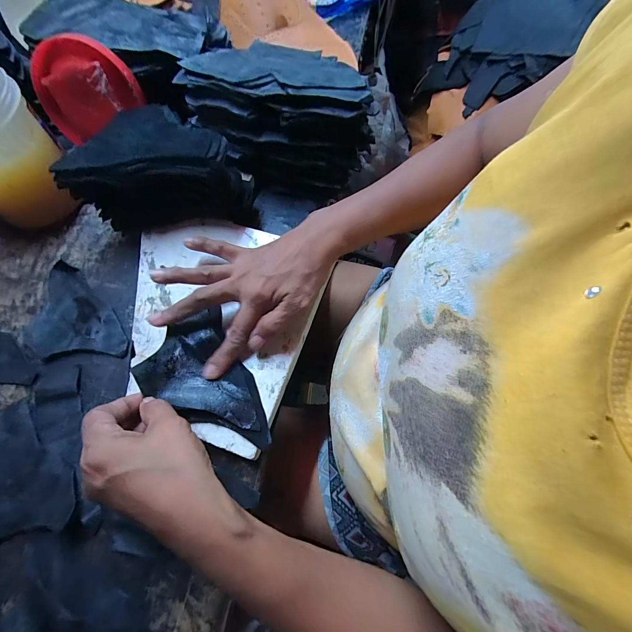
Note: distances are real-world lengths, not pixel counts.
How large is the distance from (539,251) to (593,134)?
47 millimetres

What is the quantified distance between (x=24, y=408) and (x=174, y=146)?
287 mm

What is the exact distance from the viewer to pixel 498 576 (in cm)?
12.2

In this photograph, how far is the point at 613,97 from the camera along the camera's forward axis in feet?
0.410

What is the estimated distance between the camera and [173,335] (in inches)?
11.46

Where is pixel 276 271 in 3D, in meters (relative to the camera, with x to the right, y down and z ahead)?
(-0.035, -0.038, 0.276)

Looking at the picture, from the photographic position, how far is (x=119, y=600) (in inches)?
9.15

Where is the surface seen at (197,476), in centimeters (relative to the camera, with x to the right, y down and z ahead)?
(-7.5, 10.3, 19.4)

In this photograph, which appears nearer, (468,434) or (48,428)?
(468,434)

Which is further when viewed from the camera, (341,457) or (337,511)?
(337,511)

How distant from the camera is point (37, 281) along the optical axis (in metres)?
0.362

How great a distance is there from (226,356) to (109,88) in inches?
13.89

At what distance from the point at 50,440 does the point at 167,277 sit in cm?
18.4

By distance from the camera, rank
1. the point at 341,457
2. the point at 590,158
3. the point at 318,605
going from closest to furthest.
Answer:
the point at 590,158
the point at 318,605
the point at 341,457

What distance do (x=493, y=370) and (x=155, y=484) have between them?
0.198m

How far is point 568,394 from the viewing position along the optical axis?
11.7cm

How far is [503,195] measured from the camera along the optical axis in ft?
0.499

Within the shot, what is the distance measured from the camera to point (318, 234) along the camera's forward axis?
0.953 feet

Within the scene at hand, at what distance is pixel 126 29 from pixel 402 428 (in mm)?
519

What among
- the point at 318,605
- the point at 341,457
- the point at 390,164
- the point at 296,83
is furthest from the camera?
the point at 390,164

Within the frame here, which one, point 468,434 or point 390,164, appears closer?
point 468,434

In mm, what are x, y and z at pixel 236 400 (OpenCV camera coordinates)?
(-69, 75, 269)

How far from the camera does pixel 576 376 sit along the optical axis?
0.118 metres
